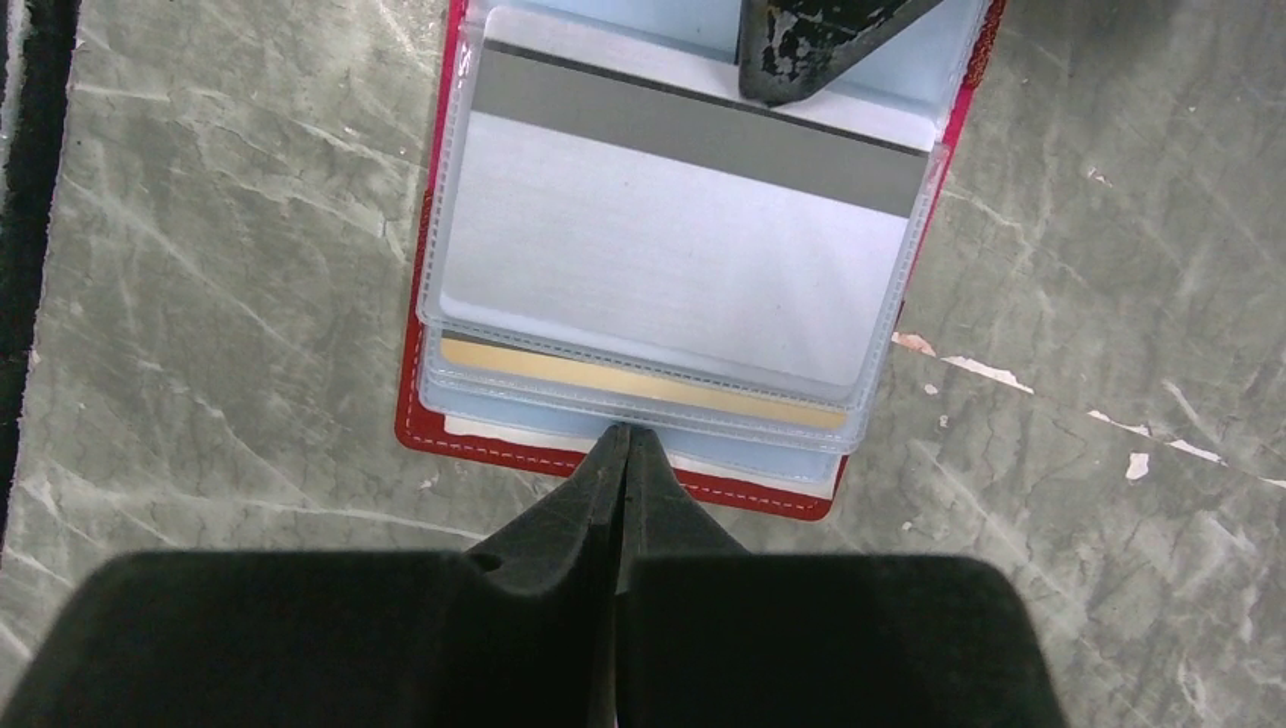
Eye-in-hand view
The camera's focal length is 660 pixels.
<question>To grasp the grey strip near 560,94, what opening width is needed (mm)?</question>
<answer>12 millimeters</answer>
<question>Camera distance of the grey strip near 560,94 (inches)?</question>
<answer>4.7 inches</answer>
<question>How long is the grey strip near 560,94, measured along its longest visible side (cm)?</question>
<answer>8.6 centimeters</answer>
